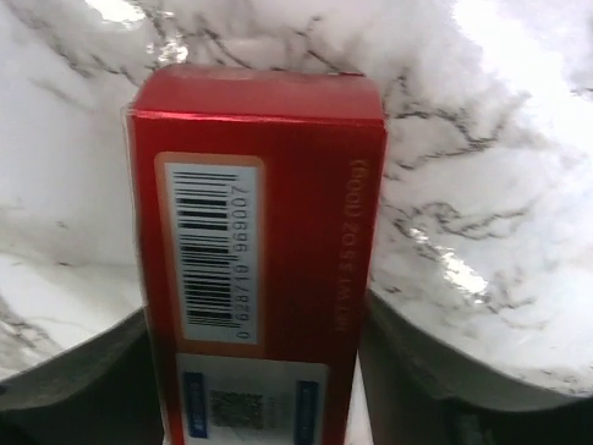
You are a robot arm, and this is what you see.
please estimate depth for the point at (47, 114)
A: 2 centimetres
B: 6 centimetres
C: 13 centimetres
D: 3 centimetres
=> C
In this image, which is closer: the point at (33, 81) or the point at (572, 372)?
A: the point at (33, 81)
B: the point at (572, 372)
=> A
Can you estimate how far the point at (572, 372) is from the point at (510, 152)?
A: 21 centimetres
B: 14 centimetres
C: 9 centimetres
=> C
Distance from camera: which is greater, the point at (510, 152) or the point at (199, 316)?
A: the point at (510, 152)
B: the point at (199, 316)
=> A
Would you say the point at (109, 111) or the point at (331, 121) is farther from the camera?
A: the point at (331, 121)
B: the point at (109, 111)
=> B
